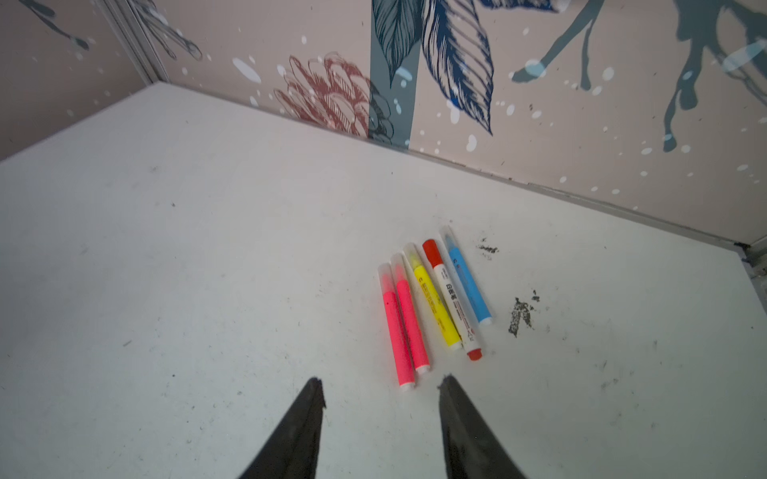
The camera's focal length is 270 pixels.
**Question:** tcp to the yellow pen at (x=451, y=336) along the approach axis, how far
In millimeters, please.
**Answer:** 148

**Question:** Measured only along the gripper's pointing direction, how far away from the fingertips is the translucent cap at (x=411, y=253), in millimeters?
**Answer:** 244

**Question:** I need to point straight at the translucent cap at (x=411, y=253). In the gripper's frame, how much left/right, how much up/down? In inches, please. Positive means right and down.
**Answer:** (1.7, 3.6)

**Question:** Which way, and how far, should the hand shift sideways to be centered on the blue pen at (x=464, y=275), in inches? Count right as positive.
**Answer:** 4.1

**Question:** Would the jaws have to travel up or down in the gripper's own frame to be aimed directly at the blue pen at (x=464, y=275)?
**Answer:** down

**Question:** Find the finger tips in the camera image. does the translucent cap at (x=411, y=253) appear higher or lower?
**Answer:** higher

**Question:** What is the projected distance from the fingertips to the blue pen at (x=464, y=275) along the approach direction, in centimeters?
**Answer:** 21.2

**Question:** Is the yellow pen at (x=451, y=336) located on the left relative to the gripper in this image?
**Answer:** no

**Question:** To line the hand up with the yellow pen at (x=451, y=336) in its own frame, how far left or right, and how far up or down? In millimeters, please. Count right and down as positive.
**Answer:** (76, 131)

